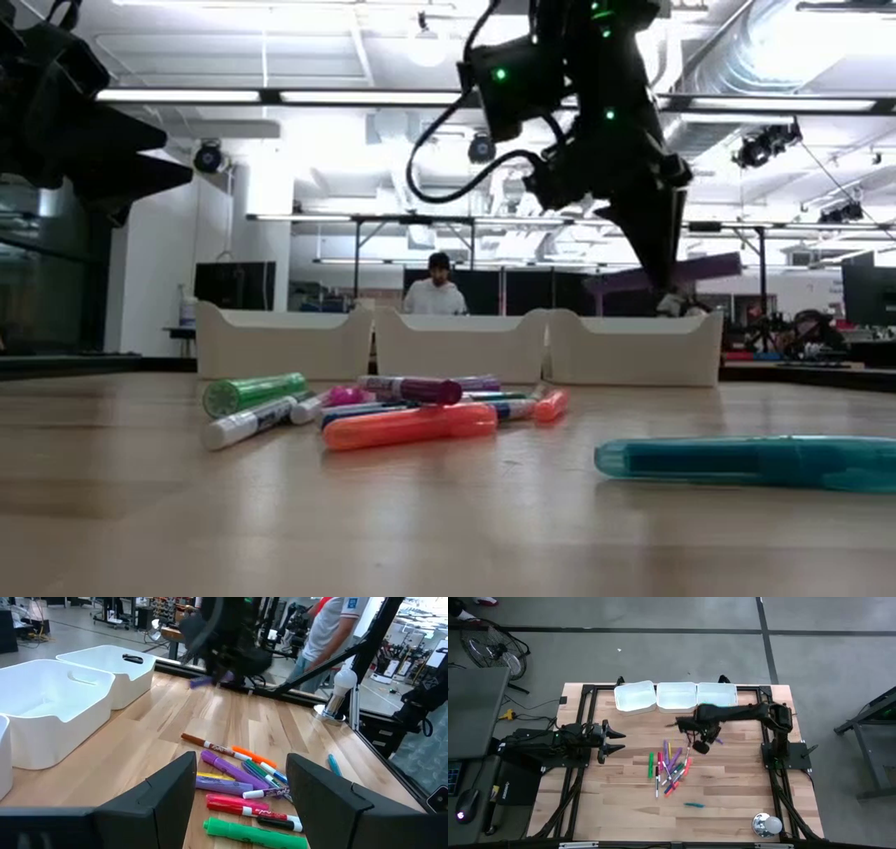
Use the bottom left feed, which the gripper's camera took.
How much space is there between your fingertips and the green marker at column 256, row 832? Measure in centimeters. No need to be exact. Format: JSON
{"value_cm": 18}
